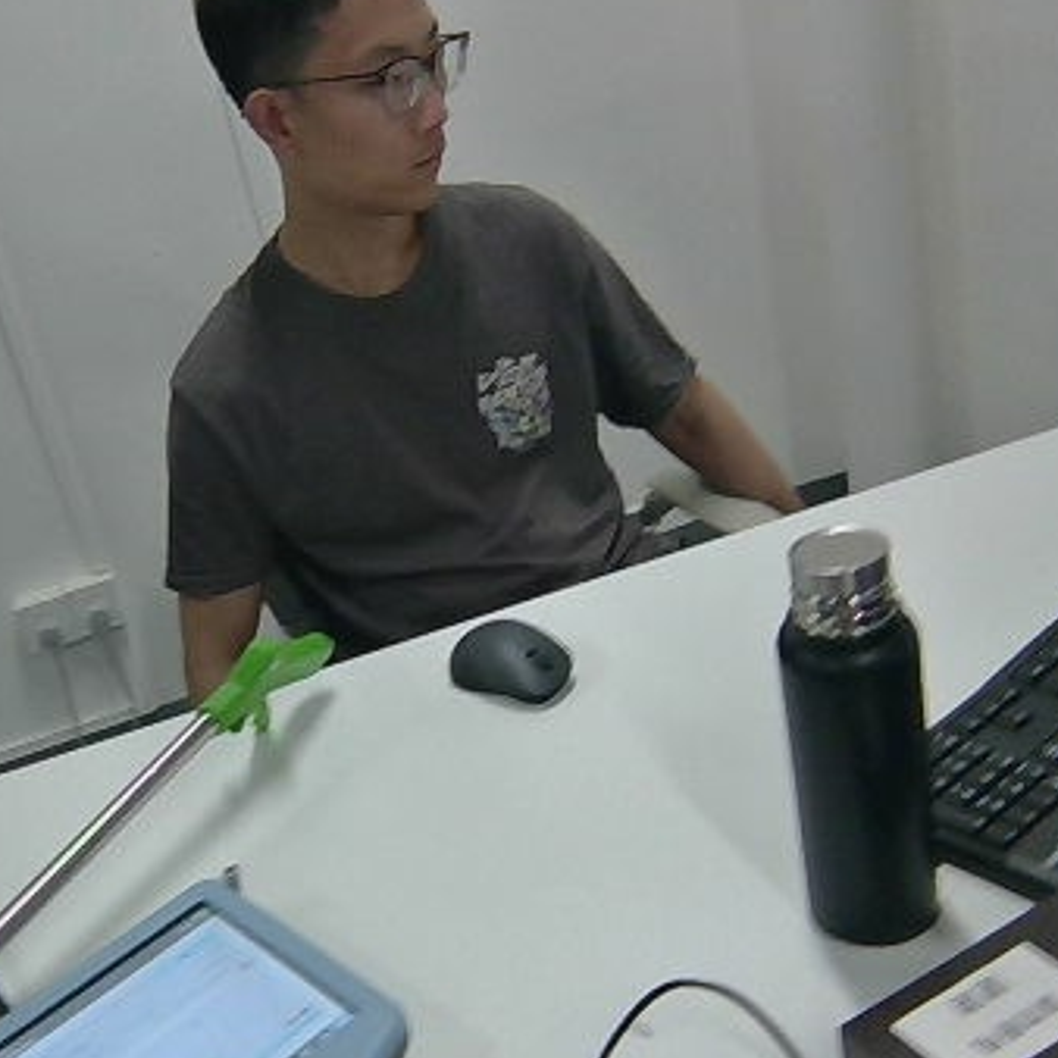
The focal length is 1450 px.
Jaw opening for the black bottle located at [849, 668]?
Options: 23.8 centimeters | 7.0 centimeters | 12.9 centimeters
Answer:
7.0 centimeters
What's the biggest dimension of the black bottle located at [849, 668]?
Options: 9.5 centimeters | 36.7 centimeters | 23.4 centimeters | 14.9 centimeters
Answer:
23.4 centimeters
